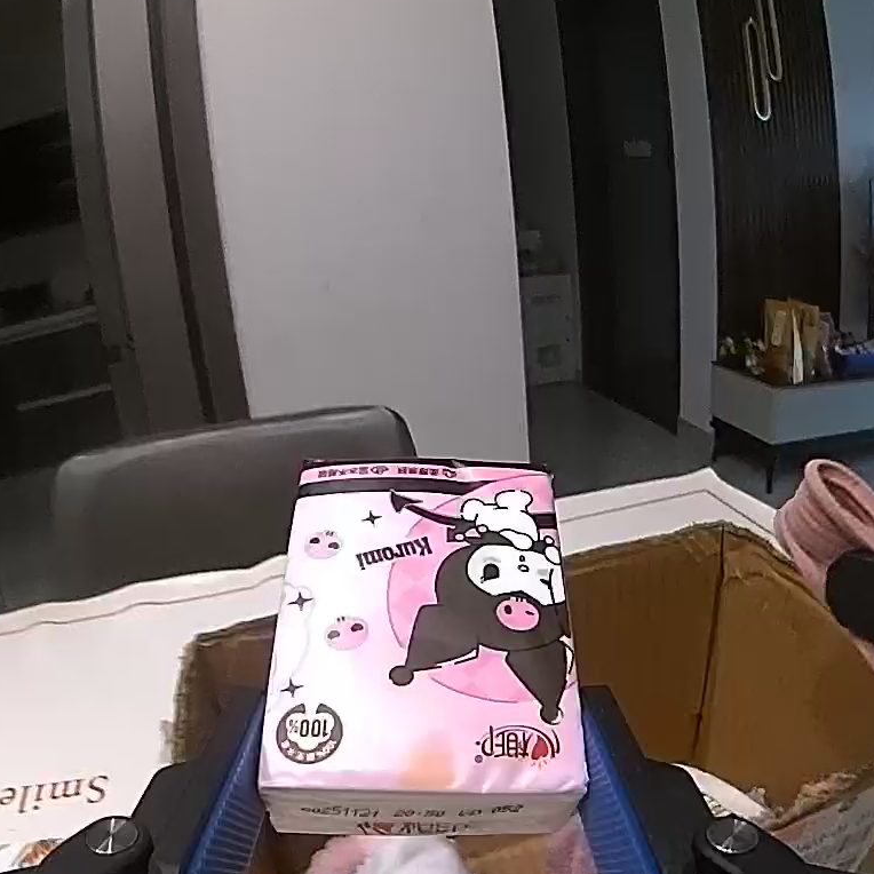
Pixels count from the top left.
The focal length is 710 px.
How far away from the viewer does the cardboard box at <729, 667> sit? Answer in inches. 11.9 inches
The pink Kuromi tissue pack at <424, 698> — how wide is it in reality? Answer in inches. 1.9 inches
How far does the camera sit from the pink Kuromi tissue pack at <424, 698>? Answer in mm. 107 millimetres
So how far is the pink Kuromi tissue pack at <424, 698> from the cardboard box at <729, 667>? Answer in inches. 9.6 inches
